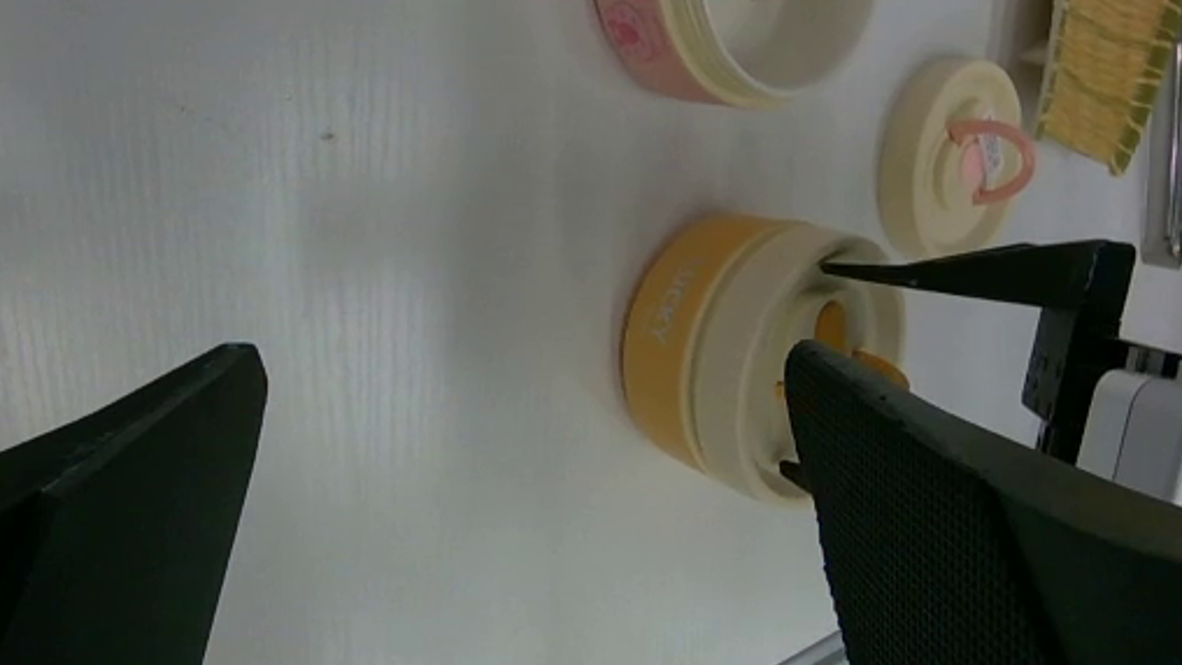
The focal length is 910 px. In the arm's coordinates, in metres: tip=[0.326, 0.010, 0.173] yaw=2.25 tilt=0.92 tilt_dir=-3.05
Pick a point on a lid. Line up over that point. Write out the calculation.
Lid: pixel (955, 152)
Going straight down, the gripper lands at: (218, 251)
Gap right in the picture ≈ 0.392 m
Gap up in the picture ≈ 0.018 m
Picture right, in the arm's axes = (cos(yaw), sin(yaw)) = (cos(2.25), sin(2.25)) = (-0.628, 0.778)
Picture up, in the arm's axes = (-sin(yaw), cos(yaw)) = (-0.778, -0.628)
Move = gap right * picture right + gap up * picture up = 0.392 * (-0.628, 0.778) + 0.018 * (-0.778, -0.628) = (-0.260, 0.294) m
Target = tip + move = (0.326, 0.010) + (-0.260, 0.294) = (0.066, 0.304) m
Length of the move = sqrt((-0.260)^2 + 0.294^2) = 0.392 m
Already lined up (within 0.02 m)? 0.392 >= 0.02, so no
